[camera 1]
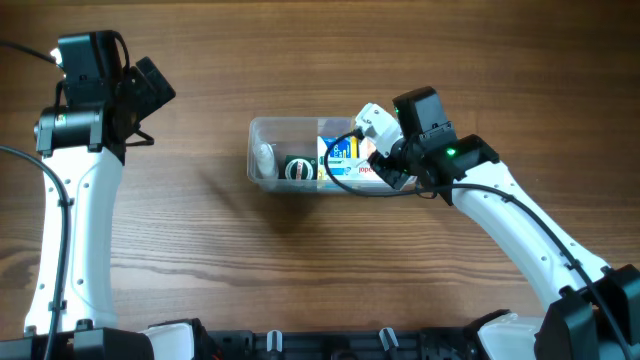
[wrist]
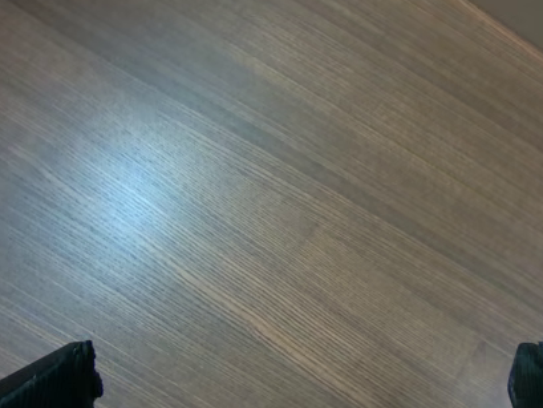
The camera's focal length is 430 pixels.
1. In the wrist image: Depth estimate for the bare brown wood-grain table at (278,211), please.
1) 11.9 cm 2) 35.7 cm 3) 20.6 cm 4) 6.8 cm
2) 35.7 cm
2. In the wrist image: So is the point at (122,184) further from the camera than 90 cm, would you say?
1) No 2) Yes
1) No
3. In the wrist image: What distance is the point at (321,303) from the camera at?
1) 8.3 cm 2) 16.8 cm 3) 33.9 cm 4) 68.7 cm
3) 33.9 cm
